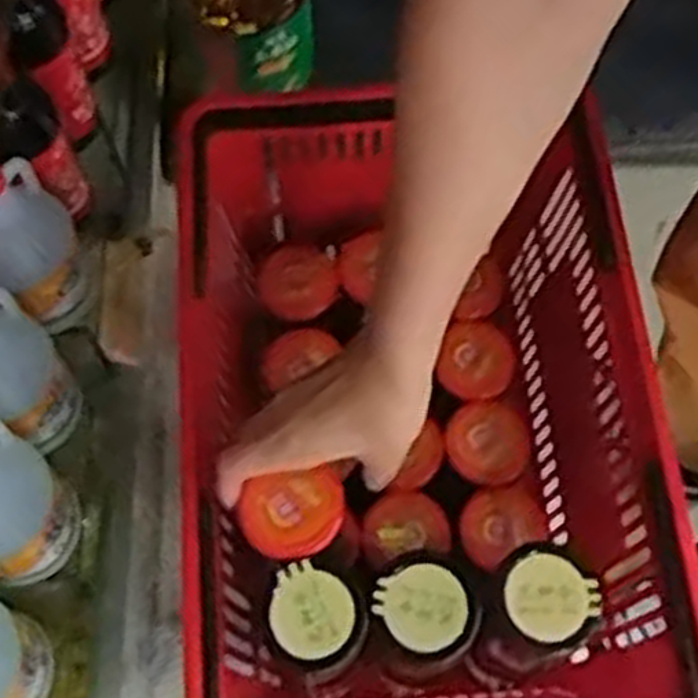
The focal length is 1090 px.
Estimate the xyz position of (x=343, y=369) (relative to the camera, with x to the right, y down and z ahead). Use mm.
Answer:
(-3, 11, 630)

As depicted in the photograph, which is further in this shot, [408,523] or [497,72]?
[408,523]

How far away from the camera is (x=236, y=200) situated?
0.94 meters

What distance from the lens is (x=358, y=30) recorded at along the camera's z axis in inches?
47.85

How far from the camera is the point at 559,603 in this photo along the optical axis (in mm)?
671

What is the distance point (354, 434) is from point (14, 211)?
14.52 inches

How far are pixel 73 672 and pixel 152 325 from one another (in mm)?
324

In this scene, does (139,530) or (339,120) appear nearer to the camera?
(339,120)

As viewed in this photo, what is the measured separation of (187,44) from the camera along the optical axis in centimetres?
142.7

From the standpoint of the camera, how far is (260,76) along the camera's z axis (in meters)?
1.23

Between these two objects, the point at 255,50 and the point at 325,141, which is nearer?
the point at 325,141

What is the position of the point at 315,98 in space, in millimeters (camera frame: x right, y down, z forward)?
(-26, -196, 835)

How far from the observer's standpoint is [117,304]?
107.0 cm

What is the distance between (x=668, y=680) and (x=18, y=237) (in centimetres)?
55.9

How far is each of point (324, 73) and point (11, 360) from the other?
1.955 ft

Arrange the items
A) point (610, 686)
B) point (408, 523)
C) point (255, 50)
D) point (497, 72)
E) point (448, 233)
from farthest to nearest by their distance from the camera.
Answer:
point (255, 50) → point (408, 523) → point (610, 686) → point (448, 233) → point (497, 72)

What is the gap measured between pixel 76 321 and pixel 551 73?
2.047 feet

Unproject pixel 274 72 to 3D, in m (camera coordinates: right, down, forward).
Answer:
(-0.086, -0.319, 1.227)

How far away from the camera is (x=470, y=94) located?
0.44 meters

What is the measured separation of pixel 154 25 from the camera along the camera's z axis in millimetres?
1396

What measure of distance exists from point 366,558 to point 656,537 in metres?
0.21

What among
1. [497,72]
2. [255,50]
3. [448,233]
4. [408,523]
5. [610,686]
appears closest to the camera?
[497,72]

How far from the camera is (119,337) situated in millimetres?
1068
